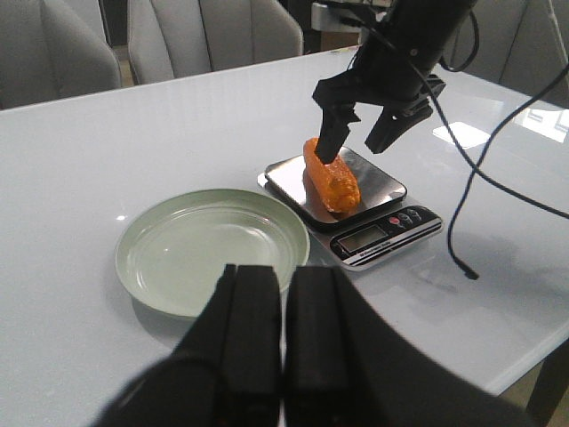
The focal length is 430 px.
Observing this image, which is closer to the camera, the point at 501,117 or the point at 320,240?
the point at 320,240

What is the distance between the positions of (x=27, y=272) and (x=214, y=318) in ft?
1.467

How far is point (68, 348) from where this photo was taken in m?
0.381

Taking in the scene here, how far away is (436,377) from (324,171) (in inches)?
16.66

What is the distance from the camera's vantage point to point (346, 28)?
41.3cm

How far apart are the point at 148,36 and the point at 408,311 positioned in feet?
3.073

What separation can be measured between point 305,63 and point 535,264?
27.13 inches

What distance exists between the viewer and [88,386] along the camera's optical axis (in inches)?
13.88

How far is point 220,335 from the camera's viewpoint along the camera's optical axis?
0.270 ft

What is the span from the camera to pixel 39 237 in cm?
49.8

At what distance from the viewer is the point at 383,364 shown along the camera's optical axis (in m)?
0.071

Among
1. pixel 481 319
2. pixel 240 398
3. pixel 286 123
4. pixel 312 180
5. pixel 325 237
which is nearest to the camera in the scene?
pixel 240 398

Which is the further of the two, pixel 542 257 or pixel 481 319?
pixel 542 257

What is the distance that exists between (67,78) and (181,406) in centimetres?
110.1

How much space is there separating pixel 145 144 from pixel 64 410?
1.400ft

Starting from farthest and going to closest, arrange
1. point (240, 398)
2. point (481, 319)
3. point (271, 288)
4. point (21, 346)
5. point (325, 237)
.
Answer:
point (325, 237) > point (481, 319) > point (21, 346) > point (271, 288) > point (240, 398)

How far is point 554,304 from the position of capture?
1.425 feet

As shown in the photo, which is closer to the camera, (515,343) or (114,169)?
(515,343)

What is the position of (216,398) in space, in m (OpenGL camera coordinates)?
(-0.010, -0.031, -0.066)

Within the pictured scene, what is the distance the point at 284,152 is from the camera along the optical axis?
0.670 meters

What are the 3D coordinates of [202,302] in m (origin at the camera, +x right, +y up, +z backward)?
(-0.078, -0.102, -0.413)

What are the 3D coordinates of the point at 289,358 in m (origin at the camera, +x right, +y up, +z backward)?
(0.001, -0.031, -0.082)

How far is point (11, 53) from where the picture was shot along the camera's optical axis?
0.969 meters
